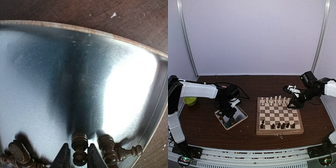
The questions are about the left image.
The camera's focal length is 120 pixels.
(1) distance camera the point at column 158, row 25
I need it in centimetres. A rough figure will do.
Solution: 8 centimetres.
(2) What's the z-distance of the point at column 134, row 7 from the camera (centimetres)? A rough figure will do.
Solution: 8 centimetres.
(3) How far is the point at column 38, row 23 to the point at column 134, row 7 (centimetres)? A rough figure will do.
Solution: 7 centimetres.
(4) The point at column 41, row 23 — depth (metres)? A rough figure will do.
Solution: 0.06 metres.
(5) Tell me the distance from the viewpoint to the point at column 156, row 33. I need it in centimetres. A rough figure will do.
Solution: 8 centimetres.
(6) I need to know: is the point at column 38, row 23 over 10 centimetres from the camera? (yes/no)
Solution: No.
